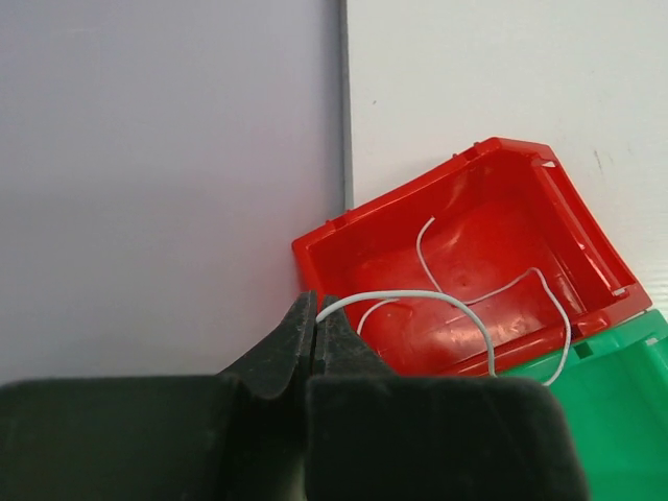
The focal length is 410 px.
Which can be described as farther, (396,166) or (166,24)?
(396,166)

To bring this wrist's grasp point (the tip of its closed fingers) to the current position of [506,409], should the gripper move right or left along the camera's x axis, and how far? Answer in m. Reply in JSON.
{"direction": "right", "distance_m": 0.019}

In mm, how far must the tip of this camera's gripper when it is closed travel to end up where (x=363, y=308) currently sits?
161

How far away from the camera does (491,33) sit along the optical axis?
1.111 ft

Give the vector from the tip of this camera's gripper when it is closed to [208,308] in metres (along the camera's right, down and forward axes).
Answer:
(-0.052, 0.007, 0.033)

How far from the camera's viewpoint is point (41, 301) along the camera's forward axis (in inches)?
4.46

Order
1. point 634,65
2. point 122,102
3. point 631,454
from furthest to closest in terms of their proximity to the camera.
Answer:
1. point 634,65
2. point 631,454
3. point 122,102

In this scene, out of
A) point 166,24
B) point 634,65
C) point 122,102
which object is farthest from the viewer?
point 634,65

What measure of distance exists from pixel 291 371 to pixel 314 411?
4.8 cm

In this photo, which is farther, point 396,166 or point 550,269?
point 396,166

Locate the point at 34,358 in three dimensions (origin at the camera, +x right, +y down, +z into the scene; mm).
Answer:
(-82, 28, 110)

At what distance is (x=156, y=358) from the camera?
0.15 meters

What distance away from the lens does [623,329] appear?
0.679 feet

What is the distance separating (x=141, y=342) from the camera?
5.69 inches

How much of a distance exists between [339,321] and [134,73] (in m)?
0.13

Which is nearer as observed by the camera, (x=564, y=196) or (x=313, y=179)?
(x=564, y=196)

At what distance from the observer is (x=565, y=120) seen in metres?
0.30

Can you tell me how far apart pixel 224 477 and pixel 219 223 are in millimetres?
171

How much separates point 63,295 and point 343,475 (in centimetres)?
12.2

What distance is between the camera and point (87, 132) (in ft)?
0.44

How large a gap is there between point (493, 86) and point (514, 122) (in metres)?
0.04

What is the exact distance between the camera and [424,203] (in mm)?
266

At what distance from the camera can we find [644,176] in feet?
0.91

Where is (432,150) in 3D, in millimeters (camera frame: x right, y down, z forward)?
(78, -86, 333)

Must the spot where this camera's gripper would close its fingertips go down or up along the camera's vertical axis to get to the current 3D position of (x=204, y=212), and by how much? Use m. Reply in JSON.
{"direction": "up", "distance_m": 0.036}

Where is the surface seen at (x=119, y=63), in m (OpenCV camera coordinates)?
(-0.081, -0.072, 0.150)

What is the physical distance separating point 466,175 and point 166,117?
17.3cm
